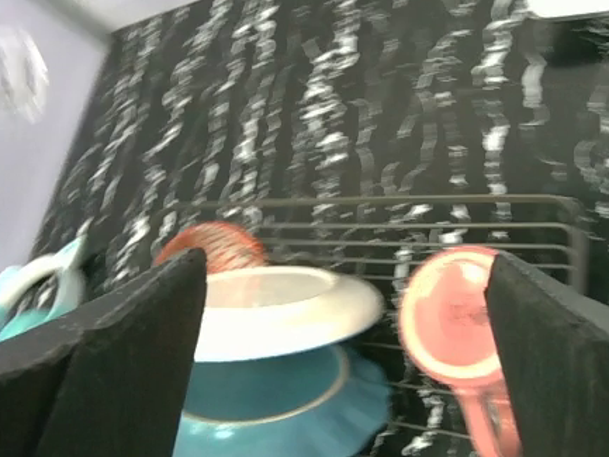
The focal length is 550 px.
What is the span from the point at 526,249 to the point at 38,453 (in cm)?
44.6

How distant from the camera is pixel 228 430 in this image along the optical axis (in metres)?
0.357

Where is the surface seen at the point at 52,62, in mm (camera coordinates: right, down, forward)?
(-428, -284, 952)

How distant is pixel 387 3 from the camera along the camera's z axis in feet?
2.175

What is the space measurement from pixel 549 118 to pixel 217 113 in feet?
1.466

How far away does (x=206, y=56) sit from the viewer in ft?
2.731

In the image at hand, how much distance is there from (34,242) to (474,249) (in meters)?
0.767

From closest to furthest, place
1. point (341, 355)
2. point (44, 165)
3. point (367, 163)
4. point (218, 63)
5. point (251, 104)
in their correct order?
point (341, 355) < point (367, 163) < point (251, 104) < point (218, 63) < point (44, 165)

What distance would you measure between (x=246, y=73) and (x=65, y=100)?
0.391 metres

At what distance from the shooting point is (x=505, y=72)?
21.06 inches

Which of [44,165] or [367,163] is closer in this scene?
[367,163]

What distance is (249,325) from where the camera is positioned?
14.93 inches

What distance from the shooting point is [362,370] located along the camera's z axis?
44.0 cm

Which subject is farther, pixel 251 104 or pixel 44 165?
pixel 44 165

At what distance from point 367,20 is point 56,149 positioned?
58.5 centimetres

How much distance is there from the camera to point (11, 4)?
0.895 m

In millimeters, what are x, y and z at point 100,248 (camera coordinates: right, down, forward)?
(-283, 26, 795)

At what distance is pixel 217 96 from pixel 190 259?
0.672m

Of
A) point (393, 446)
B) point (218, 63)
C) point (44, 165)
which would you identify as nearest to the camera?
point (393, 446)

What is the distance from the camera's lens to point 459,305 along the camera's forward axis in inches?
13.16

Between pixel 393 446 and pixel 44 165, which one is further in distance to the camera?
pixel 44 165

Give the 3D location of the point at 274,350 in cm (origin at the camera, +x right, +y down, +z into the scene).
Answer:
(-1.9, 7.9, 36.6)

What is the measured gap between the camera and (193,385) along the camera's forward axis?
0.395 metres
